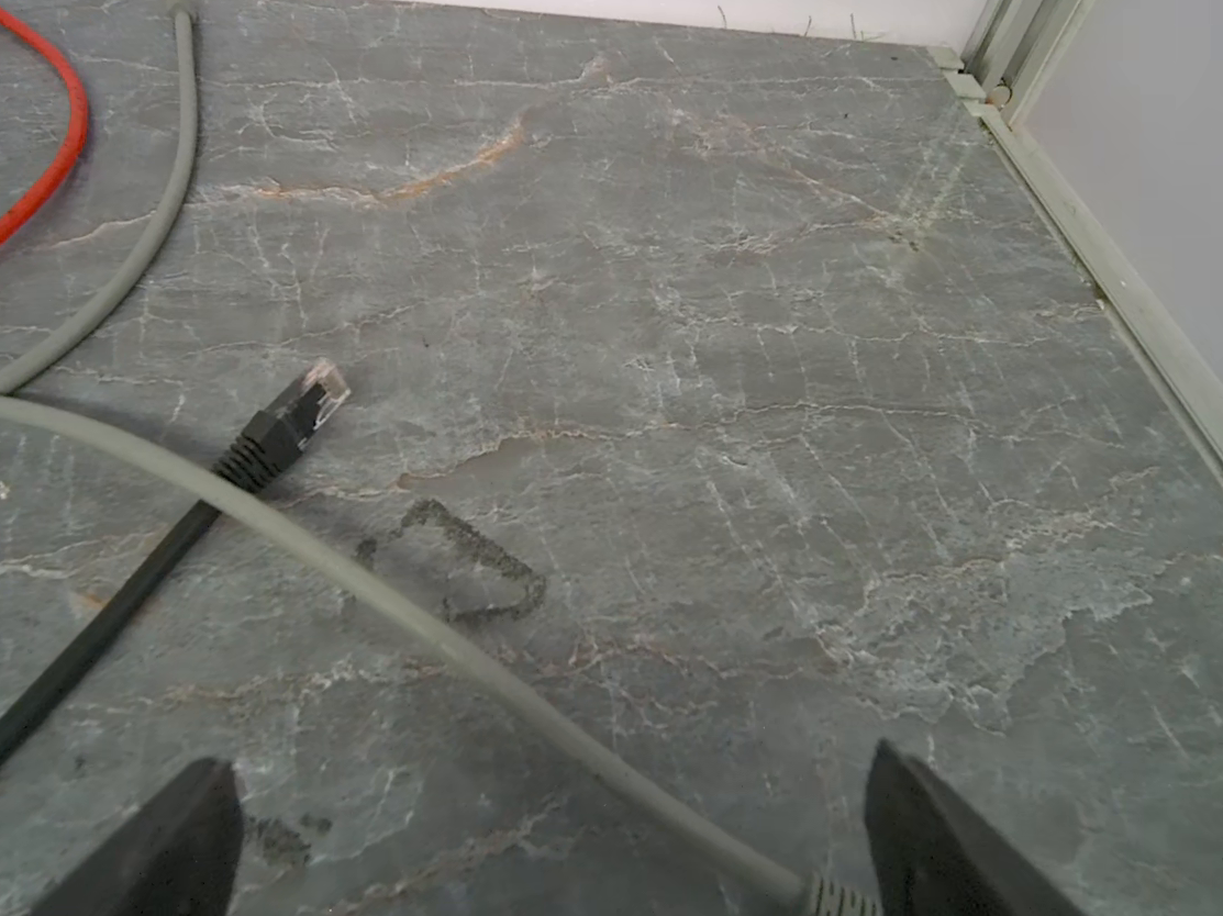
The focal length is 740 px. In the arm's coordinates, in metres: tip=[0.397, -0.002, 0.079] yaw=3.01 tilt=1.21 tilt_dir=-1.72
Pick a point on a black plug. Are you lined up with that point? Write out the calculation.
Black plug: at (303, 412)
Spot straight below the gripper: (524, 903)
Gap right in the image ≈ -0.061 m
Gap up in the image ≈ 0.101 m
Image right, in the arm's axes = (cos(yaw), sin(yaw)) = (cos(3.01), sin(3.01)) = (-0.991, 0.131)
Image up, in the arm's axes = (-sin(yaw), cos(yaw)) = (-0.131, -0.991)
Move = gap right × image right + gap up × image up = -0.061 × (-0.991, 0.131) + 0.101 × (-0.131, -0.991) = (0.047, -0.108) m
Target = tip + move = (0.397, -0.002) + (0.047, -0.108) = (0.444, -0.110) m
Distance to move = √(0.047² + (-0.108)²) = 0.118 m
Lined up (within 0.02 m)? 0.118 ≥ 0.02, so no
